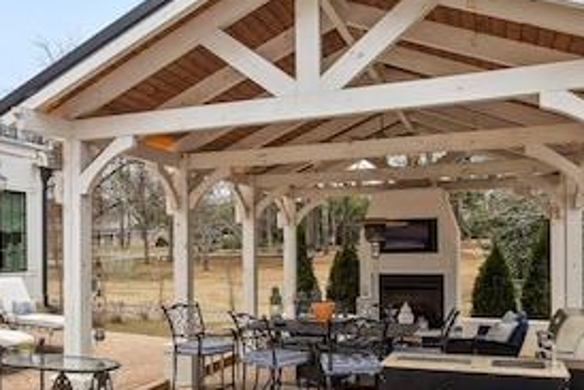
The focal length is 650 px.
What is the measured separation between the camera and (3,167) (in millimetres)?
12975

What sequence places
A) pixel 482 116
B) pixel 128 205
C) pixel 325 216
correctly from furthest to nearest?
1. pixel 325 216
2. pixel 128 205
3. pixel 482 116

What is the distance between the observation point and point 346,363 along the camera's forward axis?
597cm

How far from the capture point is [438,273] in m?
11.8

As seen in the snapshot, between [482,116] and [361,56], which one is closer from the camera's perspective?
[361,56]

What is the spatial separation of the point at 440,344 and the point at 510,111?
2.70m

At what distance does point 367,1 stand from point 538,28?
56.2 inches

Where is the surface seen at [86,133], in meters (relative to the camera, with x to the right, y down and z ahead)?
(-1.92, -0.57, 5.93)

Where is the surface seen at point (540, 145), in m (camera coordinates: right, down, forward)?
(2.57, -0.50, 7.31)

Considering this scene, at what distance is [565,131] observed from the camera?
6796 mm

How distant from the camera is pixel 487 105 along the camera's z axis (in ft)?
25.3

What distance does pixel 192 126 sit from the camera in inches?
214

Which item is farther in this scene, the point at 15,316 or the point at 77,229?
the point at 15,316

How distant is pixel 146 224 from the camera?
25797 millimetres

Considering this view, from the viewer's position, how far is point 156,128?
18.6 ft

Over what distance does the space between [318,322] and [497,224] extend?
14.4 metres

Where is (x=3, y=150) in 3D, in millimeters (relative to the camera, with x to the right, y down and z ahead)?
(-5984, -935, 13005)

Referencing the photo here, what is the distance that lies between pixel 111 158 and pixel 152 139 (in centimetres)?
143

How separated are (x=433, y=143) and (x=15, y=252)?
9.67 meters

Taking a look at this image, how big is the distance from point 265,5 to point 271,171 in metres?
4.71

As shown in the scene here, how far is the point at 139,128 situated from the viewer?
225 inches

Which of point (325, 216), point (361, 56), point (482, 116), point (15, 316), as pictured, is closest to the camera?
point (361, 56)

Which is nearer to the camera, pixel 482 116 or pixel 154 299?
pixel 482 116
